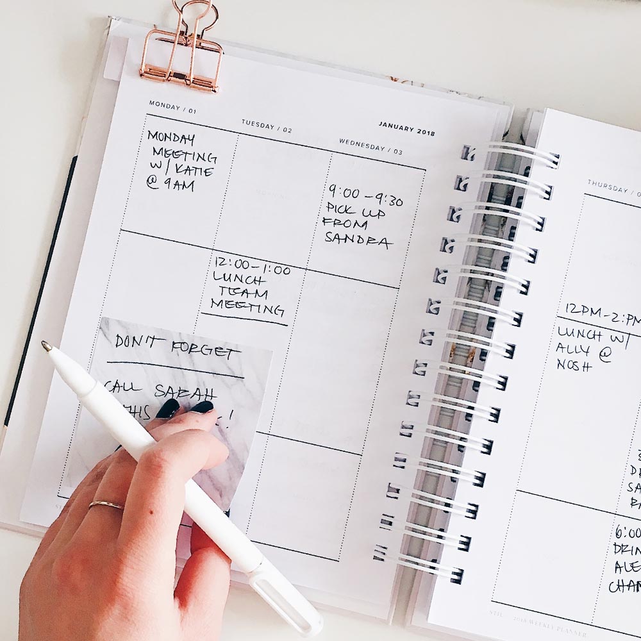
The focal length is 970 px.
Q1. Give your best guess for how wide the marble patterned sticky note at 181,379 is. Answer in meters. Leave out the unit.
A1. 0.070

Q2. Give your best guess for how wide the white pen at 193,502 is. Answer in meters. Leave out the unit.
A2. 0.010

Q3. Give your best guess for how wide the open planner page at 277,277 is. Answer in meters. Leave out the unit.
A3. 0.147

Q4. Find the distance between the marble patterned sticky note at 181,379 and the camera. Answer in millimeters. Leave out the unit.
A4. 402

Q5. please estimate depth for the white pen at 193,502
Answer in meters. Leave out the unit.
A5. 0.368

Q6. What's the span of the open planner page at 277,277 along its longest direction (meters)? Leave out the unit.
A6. 0.218

